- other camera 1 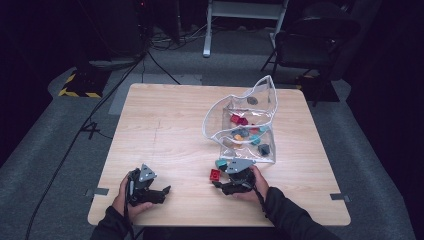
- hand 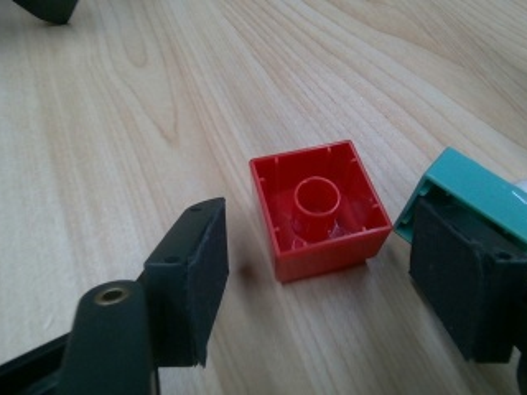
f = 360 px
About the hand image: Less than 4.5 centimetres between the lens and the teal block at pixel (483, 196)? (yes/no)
No

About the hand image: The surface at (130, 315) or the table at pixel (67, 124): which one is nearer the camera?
The surface at (130, 315)

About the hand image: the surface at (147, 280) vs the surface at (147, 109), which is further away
The surface at (147, 109)

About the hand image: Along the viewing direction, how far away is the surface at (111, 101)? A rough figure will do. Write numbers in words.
Fifteen centimetres

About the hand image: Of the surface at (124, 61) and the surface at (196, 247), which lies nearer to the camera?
The surface at (196, 247)

